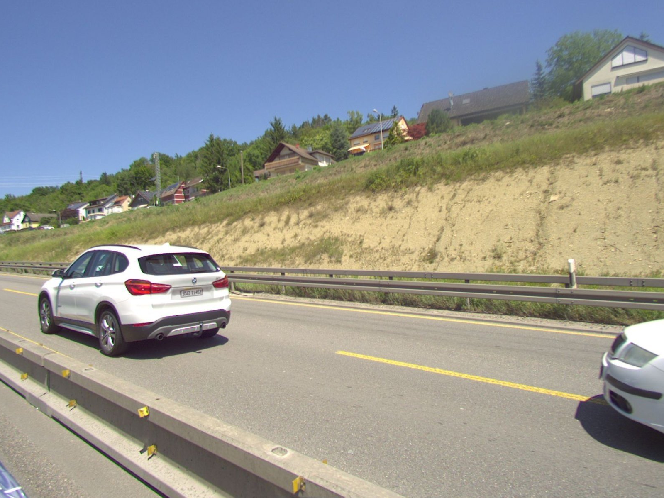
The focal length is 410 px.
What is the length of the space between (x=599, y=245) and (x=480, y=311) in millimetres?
5735

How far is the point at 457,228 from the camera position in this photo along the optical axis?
1633 cm

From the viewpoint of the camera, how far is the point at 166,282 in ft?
16.0

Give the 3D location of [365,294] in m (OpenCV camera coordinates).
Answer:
(0.89, 1.20, 11.31)

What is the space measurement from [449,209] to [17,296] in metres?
17.2

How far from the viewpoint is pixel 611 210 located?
13747 mm

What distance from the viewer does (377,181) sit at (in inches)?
883

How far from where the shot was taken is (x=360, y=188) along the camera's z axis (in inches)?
902

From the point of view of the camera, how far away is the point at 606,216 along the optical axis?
13578 millimetres

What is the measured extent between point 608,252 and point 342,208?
12.3 metres

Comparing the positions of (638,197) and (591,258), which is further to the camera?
(638,197)

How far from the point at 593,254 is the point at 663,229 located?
1.91 m

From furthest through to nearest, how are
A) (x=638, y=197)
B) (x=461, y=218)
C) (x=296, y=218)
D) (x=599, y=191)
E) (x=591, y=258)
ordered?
(x=296, y=218) → (x=461, y=218) → (x=599, y=191) → (x=638, y=197) → (x=591, y=258)

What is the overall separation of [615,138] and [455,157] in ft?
21.4

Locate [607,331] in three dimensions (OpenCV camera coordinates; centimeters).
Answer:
(471, 137, 742)

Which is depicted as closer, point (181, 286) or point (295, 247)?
point (181, 286)

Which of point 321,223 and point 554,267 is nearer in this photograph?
point 554,267

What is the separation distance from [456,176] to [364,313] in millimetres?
12314

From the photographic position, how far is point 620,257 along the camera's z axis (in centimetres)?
1190

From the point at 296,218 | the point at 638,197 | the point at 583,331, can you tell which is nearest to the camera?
the point at 583,331

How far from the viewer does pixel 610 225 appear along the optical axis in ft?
43.2

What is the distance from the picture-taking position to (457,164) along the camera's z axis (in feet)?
68.6

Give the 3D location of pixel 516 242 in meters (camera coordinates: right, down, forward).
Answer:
(6.16, -0.20, 14.27)
